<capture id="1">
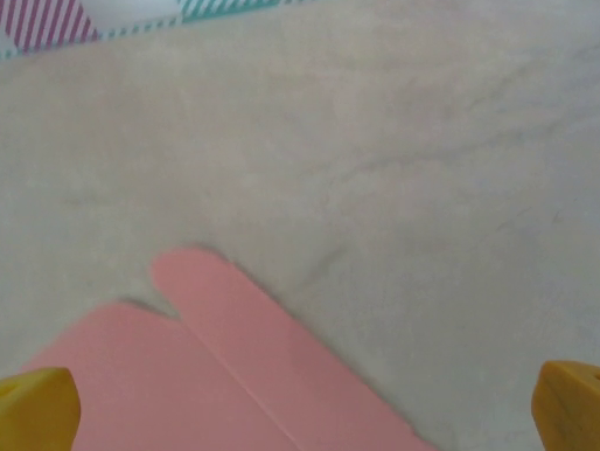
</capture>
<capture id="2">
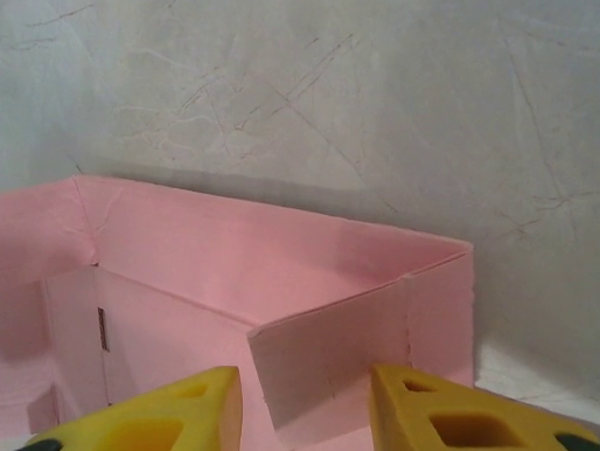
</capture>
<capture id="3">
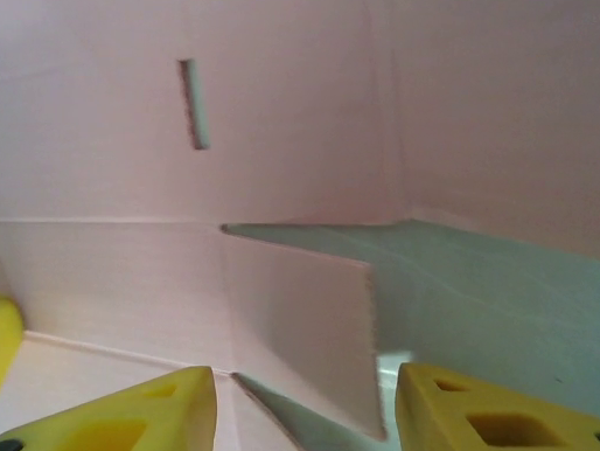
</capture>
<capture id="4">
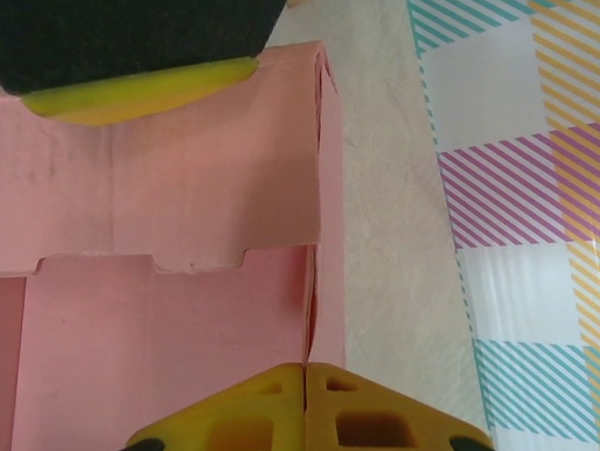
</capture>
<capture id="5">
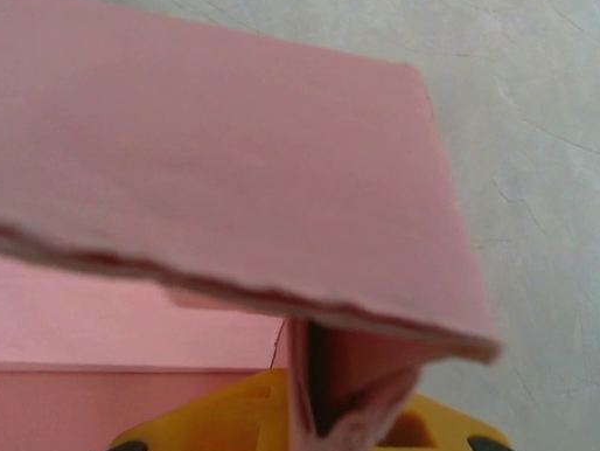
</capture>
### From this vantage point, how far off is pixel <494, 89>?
19.3 cm

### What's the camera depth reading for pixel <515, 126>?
19.1 cm

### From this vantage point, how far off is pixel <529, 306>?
16.8 cm

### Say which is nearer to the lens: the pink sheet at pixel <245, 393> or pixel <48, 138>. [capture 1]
the pink sheet at pixel <245, 393>

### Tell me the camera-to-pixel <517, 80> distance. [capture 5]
19.9 cm

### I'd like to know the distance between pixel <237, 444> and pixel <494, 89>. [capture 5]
17.8 cm

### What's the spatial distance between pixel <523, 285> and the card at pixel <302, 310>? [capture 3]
4.7 cm

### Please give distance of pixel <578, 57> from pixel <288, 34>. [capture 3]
5.1 cm

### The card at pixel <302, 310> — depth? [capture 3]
10.6 cm

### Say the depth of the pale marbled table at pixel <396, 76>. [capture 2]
10.1 cm

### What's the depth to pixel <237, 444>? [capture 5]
7.2 cm

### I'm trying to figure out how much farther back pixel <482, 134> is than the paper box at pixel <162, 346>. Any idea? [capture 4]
20.4 cm

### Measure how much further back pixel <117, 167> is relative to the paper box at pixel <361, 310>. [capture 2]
7.6 cm

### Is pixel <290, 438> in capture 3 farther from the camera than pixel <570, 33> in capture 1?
no

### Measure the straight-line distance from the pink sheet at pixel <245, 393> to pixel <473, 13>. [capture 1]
30.7 cm

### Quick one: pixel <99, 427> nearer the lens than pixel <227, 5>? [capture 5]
yes

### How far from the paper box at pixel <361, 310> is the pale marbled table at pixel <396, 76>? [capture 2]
5.1 cm

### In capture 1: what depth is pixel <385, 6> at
36.0 cm

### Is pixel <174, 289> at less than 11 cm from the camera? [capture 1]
no

